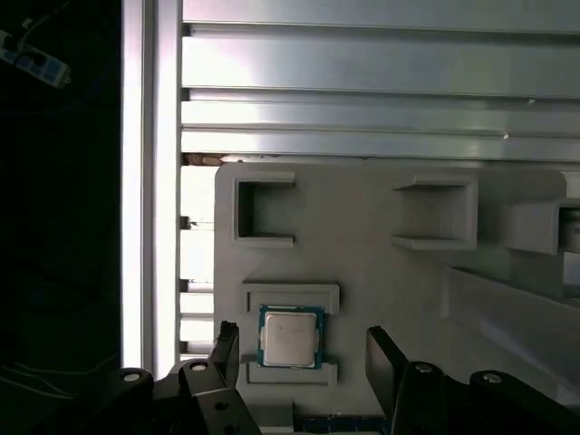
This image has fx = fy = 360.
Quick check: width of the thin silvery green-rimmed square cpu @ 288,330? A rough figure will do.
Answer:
My estimate is 4 centimetres.
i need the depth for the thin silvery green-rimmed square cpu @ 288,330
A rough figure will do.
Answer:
Estimated at 21 centimetres.
